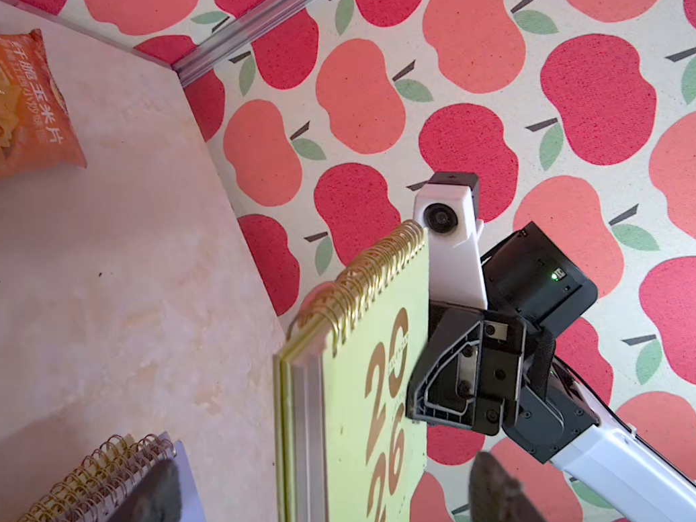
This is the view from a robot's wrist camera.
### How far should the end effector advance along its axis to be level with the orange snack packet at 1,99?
0.308 metres.

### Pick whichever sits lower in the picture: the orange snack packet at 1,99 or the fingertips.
The fingertips.

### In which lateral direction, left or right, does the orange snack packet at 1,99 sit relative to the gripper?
Left.

